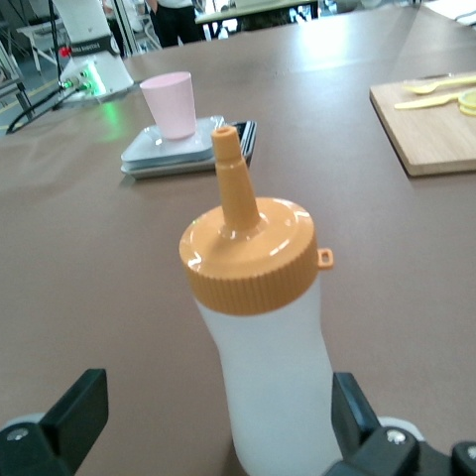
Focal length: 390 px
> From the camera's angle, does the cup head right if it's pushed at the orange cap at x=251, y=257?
Yes.
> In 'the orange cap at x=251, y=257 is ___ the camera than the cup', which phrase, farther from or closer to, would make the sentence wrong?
Farther from.
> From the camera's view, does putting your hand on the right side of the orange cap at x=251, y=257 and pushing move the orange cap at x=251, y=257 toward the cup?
Yes.
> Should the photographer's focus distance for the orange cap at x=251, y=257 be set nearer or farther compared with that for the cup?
Nearer.
